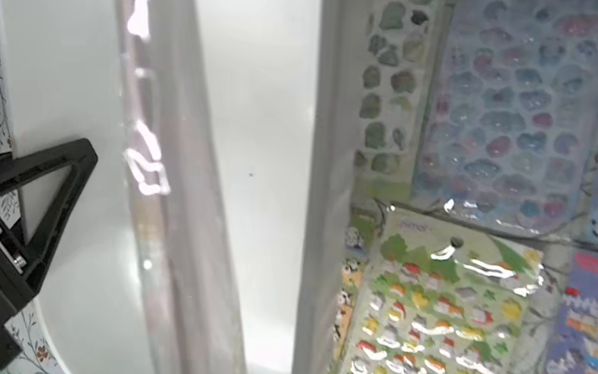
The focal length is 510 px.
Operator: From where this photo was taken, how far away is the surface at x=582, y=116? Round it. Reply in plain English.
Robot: Approximately 14 inches.
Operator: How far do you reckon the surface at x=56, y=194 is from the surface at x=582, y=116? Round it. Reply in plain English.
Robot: Roughly 12 inches.
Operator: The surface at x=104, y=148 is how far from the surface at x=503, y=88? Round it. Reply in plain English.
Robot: It's about 10 inches.
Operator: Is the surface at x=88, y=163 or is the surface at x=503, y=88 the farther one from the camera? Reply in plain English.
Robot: The surface at x=503, y=88 is further.
